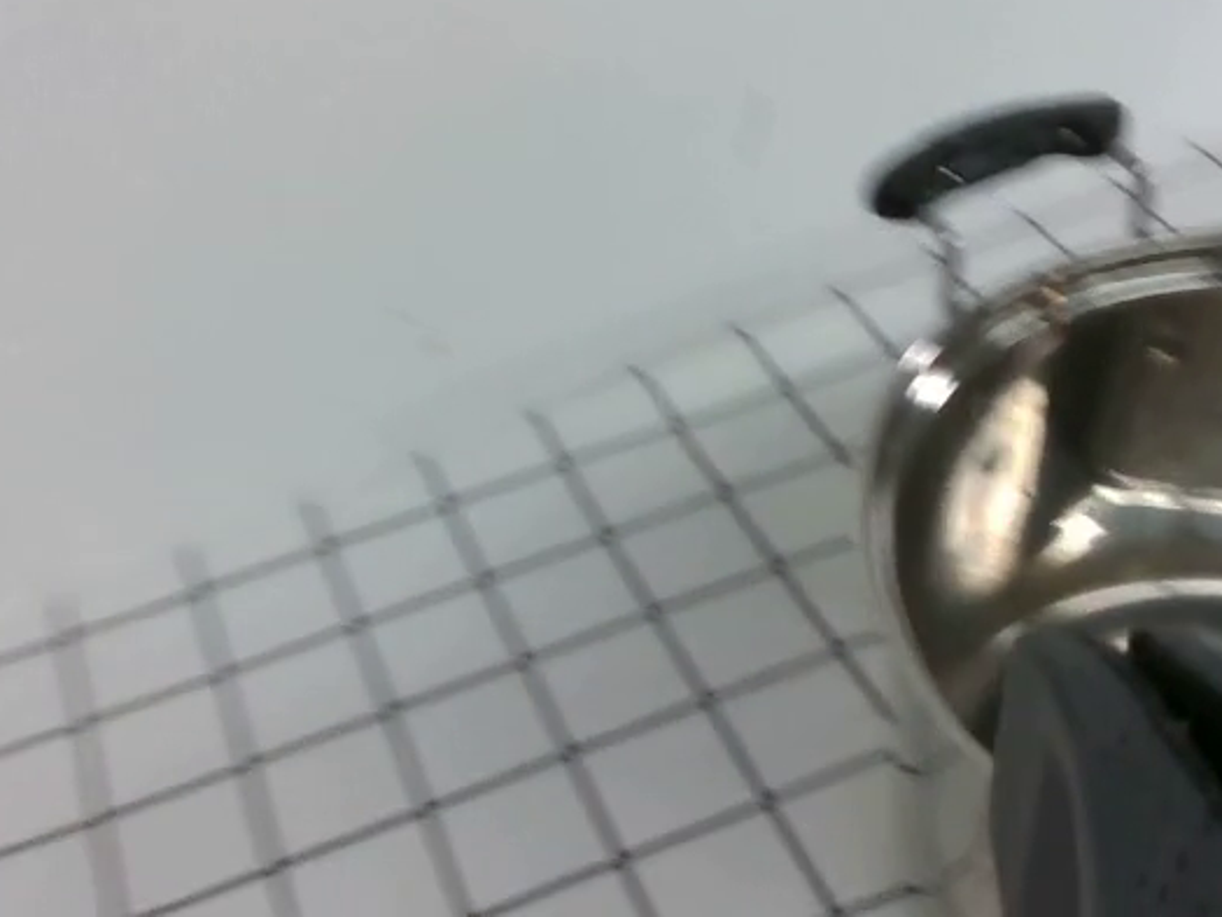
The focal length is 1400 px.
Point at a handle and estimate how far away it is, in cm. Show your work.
Location: (975, 148)
Endpoints: (871, 193), (1120, 107)
Span in pixels = √((1120 - 871)² + (193 - 107)²) = 263 px
Actual span ≈ 8.0 cm
Distance from the camera = focal length · actual span / span in pixels = 1400 · 8.0 / 263 = 42.6 cm
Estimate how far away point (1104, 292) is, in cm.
39.6
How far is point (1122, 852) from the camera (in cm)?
7.8
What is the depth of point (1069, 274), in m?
0.398
